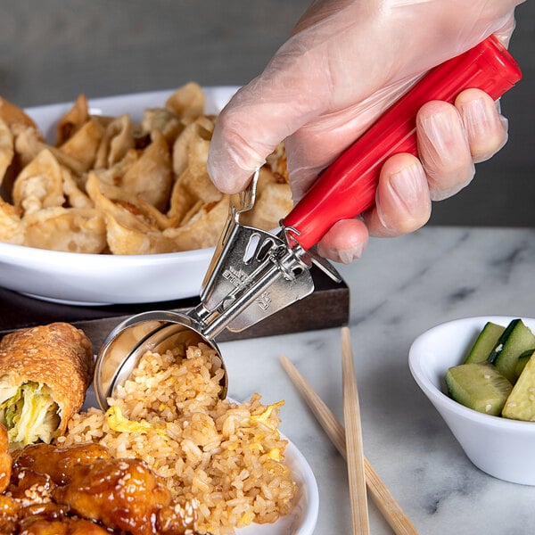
In real life, the red scoop handle is about 118 mm long.
The estimated width of the scoop bowl @ (141, 342) is 51 mm.
The scene depth at the red scoop handle is 552 mm.
The metal portion scoop @ (287, 253) has a width of 55 mm.
To fit around the cucumber slice @ (478, 387), the fingers should spread 20 mm.
